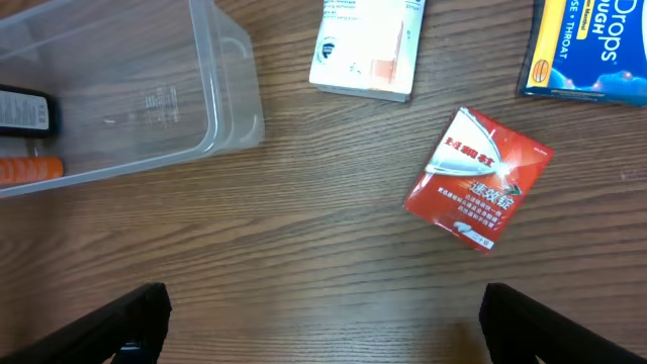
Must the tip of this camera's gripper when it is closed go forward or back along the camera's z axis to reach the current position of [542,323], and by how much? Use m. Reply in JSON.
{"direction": "back", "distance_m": 0.026}

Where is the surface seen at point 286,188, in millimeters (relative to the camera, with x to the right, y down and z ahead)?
(-32, 7, 308)

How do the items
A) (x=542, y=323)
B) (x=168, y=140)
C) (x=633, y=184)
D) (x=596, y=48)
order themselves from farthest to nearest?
(x=168, y=140) → (x=633, y=184) → (x=596, y=48) → (x=542, y=323)

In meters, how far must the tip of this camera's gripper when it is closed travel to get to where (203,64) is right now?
0.18

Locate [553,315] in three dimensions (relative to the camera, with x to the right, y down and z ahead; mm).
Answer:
(50, 29, 70)

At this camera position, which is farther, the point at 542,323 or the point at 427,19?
the point at 427,19

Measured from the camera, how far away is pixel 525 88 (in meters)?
0.23

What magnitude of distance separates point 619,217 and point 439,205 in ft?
0.43

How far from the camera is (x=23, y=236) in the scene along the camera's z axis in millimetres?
406

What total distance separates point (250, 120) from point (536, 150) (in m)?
0.22

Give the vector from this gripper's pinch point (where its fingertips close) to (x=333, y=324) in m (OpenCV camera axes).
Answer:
(0.012, 0.099, 0.211)

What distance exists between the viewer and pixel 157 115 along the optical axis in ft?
1.12

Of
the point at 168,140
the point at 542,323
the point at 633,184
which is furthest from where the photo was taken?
the point at 168,140

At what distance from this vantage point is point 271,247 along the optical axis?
317 millimetres

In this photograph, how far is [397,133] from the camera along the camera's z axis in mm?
278

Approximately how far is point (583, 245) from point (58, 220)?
21.06 inches

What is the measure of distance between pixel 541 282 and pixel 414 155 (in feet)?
0.46

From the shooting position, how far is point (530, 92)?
0.23 meters

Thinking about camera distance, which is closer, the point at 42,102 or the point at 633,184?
the point at 633,184

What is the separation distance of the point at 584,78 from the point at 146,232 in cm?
41.0

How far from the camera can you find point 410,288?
28.4cm

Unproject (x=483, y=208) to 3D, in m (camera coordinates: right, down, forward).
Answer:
(0.119, 0.021, 0.239)

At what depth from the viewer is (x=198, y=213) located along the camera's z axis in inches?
13.26

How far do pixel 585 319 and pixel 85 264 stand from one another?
50.0cm

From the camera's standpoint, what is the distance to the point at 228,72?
24.0 cm

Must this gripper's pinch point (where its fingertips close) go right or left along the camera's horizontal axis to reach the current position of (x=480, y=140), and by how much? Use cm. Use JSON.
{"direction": "right", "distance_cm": 11.4}
